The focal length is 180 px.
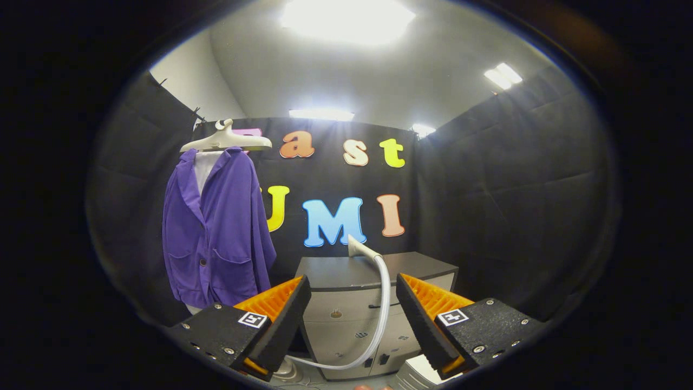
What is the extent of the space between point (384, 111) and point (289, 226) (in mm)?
3413

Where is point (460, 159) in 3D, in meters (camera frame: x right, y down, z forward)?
(0.621, -0.278, 0.857)

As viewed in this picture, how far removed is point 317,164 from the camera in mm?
1044

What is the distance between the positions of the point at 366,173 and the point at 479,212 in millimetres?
734

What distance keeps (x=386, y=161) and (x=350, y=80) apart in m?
2.277

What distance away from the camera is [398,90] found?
2.484 m

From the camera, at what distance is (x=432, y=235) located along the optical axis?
106.6cm

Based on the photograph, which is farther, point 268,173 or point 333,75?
point 333,75

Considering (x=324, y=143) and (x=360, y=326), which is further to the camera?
(x=324, y=143)

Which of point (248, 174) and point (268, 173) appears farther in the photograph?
point (268, 173)

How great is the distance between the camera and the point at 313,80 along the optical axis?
225.4cm

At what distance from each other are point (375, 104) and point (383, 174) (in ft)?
8.883

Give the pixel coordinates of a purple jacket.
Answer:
(217, 227)

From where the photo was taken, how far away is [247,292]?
1.169 ft

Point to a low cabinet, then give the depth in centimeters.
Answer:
(373, 271), 52.3 centimeters

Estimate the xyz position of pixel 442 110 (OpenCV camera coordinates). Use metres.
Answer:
(1.894, -2.187, 2.898)

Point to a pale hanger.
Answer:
(226,142)

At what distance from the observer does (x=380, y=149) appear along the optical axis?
122.0 centimetres

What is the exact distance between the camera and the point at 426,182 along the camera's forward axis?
1.169 metres

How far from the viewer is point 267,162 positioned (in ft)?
3.125
